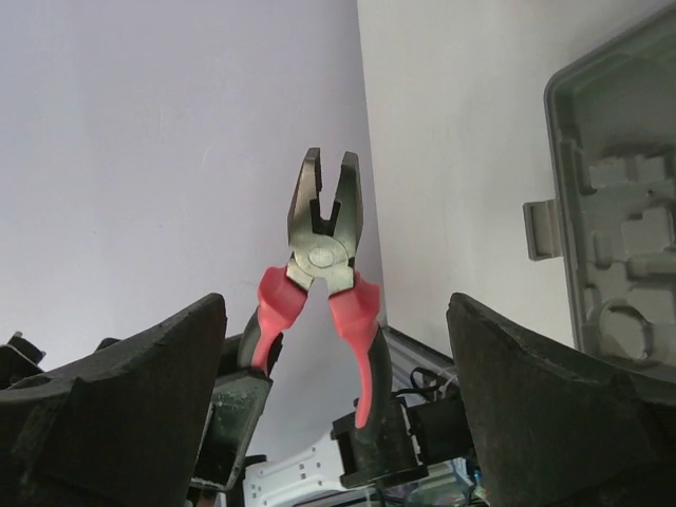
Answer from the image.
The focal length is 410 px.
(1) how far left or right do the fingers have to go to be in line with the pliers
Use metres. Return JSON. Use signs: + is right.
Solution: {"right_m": -0.005}
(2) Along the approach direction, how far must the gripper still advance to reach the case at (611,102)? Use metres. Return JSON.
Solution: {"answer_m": 0.147}
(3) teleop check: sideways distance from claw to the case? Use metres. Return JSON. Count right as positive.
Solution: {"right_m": 0.168}
